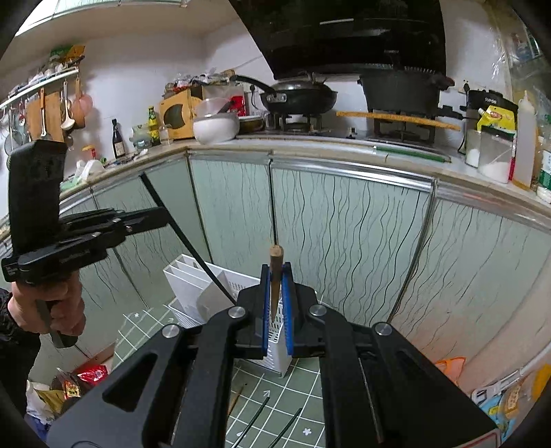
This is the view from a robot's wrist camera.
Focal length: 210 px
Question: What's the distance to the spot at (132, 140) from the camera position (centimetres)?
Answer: 102.3

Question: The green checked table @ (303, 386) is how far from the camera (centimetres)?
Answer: 29.8

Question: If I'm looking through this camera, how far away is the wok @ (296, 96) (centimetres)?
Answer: 65.6

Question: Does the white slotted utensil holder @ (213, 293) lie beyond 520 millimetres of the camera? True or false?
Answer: False.

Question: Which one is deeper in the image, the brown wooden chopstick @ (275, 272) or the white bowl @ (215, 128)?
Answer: white bowl

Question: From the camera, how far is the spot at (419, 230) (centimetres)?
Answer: 40.9

